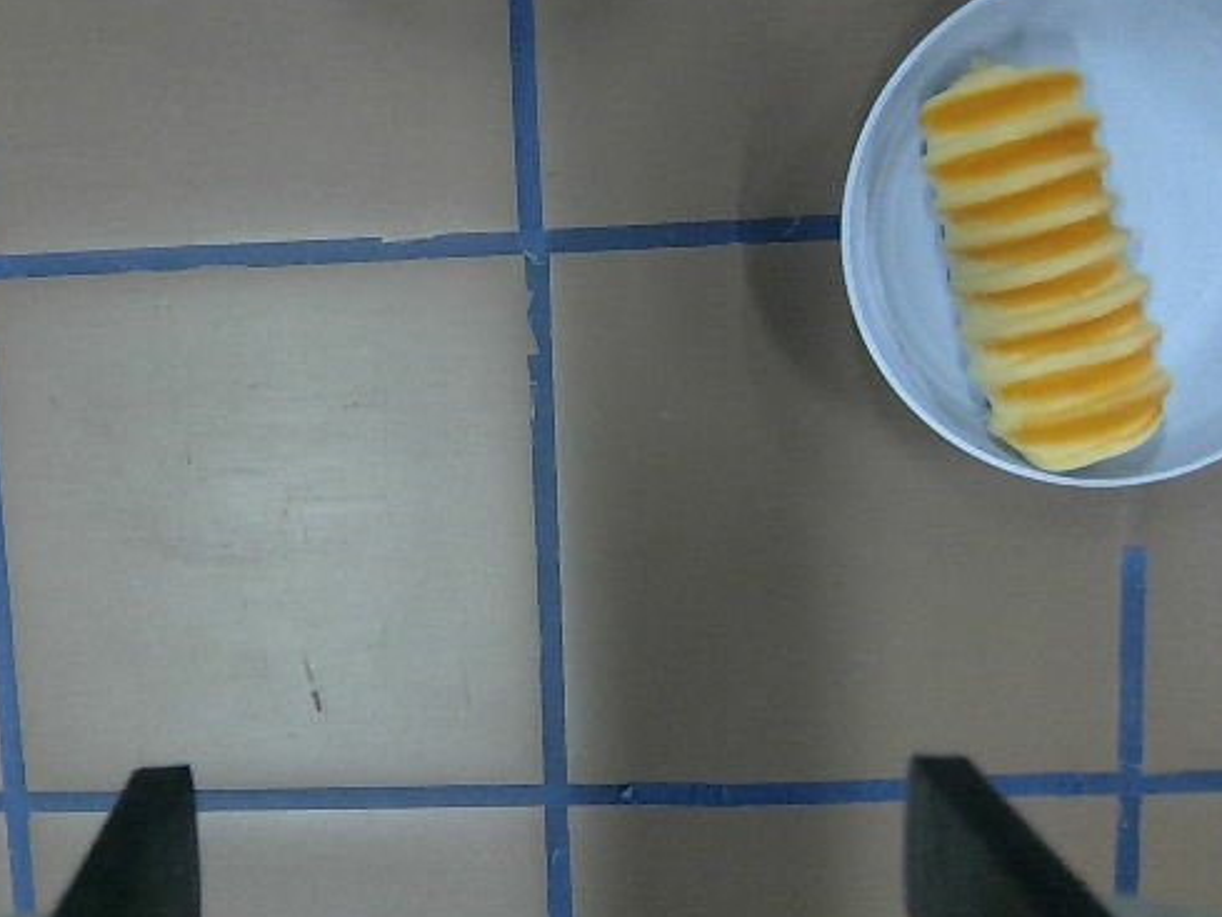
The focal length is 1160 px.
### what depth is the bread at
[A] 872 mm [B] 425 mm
[B]

